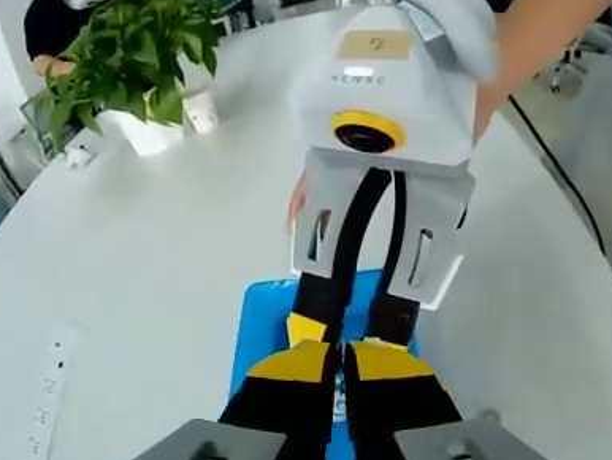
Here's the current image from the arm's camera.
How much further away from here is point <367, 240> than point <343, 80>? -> Estimated 231 mm.
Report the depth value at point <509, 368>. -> That's 202 mm.
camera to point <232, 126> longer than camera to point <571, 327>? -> yep
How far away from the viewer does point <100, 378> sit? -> Point <100, 378> sits about 278 mm away.
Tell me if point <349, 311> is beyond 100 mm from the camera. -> yep
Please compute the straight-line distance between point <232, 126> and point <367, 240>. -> I'd say 400 mm.
